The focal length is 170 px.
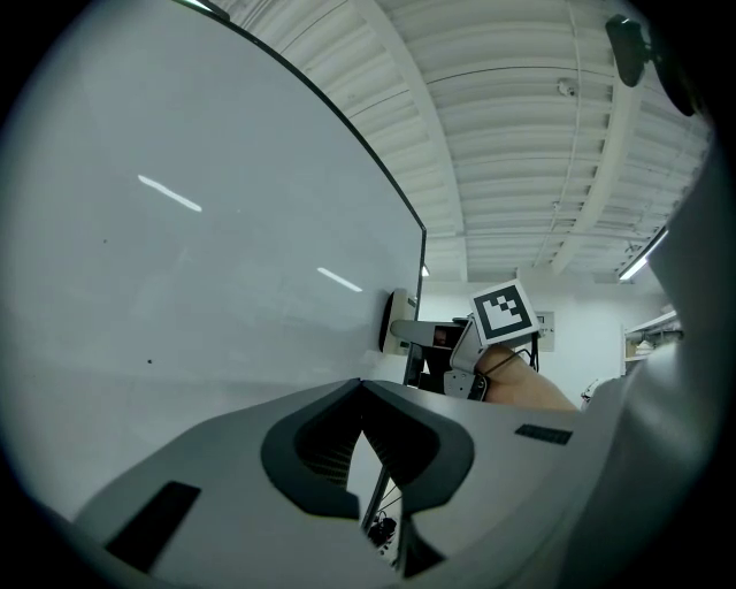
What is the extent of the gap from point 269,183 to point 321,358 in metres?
0.22

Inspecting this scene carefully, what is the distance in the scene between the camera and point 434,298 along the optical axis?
317.8 centimetres

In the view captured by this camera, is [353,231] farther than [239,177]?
Yes

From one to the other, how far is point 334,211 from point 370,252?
97 mm

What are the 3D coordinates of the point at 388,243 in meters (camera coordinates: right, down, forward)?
(0.048, -0.092, 0.348)

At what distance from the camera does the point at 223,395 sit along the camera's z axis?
0.12m

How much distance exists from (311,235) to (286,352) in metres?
0.14

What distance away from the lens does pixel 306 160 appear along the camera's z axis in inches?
8.00

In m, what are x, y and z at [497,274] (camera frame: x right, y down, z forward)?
(2.497, -0.258, 2.808)

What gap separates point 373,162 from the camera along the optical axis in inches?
12.96

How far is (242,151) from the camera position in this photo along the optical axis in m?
0.14

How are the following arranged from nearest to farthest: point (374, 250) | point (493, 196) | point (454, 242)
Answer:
point (374, 250), point (493, 196), point (454, 242)

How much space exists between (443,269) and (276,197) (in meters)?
3.44

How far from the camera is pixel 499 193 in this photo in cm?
140.6

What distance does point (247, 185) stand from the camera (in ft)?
0.48

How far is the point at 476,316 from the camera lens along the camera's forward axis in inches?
7.13

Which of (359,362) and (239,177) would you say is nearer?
(239,177)
